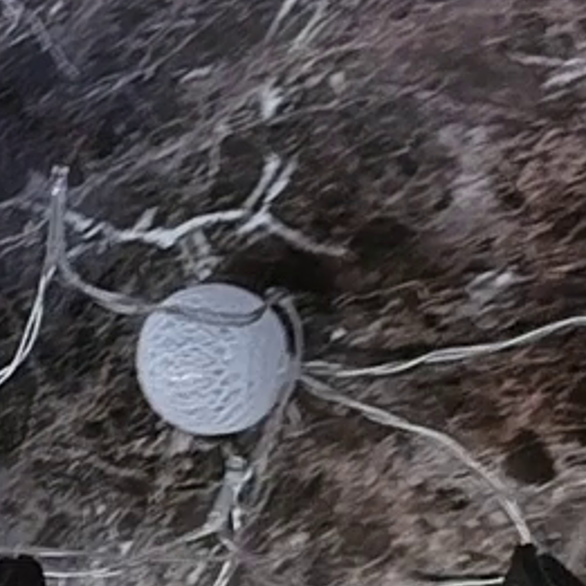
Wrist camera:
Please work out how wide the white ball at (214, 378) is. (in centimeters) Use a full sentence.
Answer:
The physical width of the white ball at (214, 378) comes out to 5.0 cm.
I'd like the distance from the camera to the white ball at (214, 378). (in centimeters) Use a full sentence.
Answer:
The white ball at (214, 378) has a depth from the camera of 23.7 cm.
